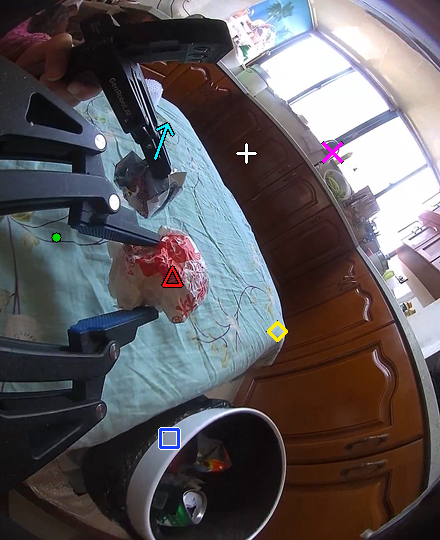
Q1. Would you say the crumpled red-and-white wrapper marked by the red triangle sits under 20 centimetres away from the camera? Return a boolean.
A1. true

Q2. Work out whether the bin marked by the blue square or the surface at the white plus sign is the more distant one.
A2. surface at the white plus sign

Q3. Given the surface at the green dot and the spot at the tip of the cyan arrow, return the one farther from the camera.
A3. spot at the tip of the cyan arrow

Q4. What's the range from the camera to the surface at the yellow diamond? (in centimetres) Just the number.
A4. 33.7

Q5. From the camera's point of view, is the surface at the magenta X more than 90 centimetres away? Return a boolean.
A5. true

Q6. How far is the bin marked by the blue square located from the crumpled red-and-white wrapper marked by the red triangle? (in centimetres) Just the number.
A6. 12.7

